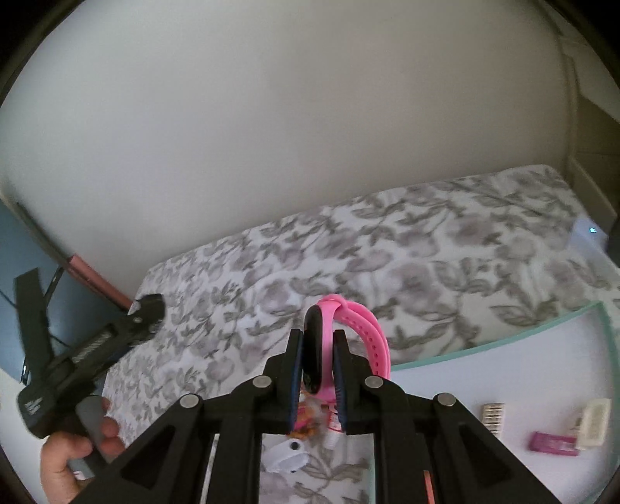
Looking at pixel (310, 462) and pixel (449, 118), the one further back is pixel (449, 118).
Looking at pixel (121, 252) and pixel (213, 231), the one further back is pixel (121, 252).
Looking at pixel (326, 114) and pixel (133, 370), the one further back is pixel (133, 370).
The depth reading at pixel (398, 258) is 31.5 cm.
